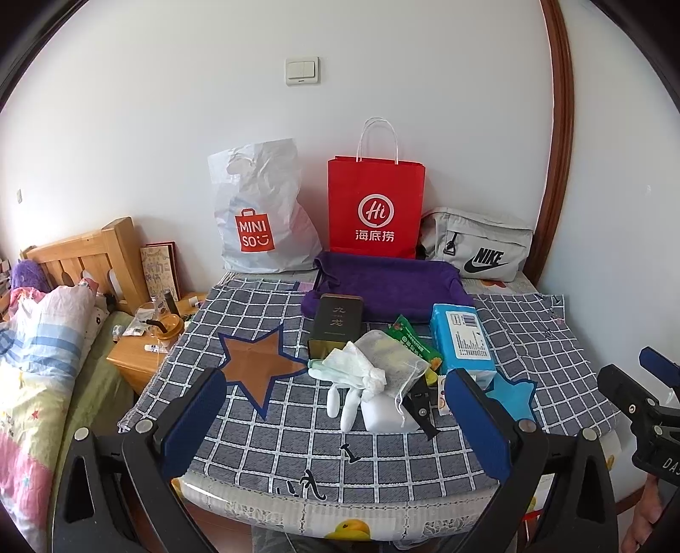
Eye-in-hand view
Of the two, the blue tissue pack near (463, 336) and the white crumpled glove near (348, 366), which one is farther back?
[a] the white crumpled glove
[b] the blue tissue pack
-> [b]
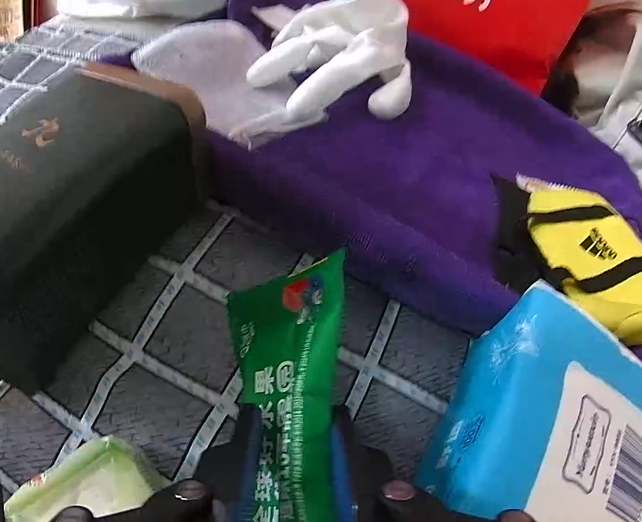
Of the two, the point at (102, 41) and the checked blanket near (174, 343), which one is farther back?
[a] the point at (102, 41)
[b] the checked blanket near (174, 343)
-> [a]
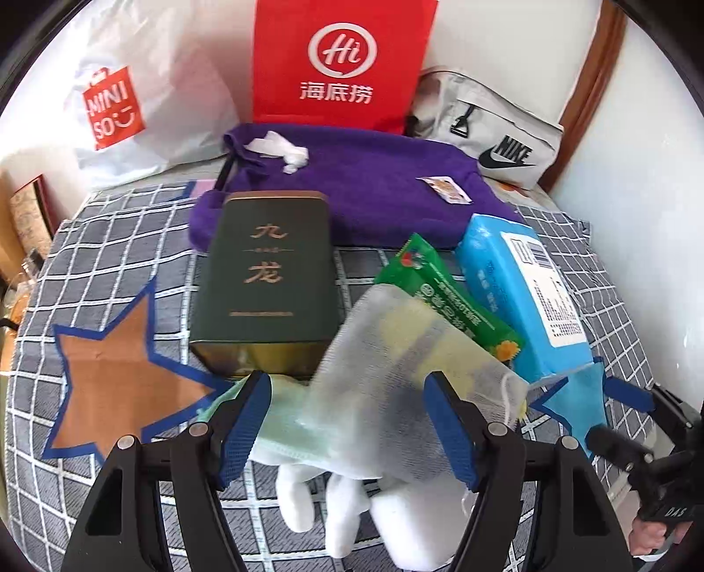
Of the two, the dark green tin near (264, 273) and the tissue wad near (282, 148), which one is farther back?
[a] the dark green tin
[b] the tissue wad
-> [b]
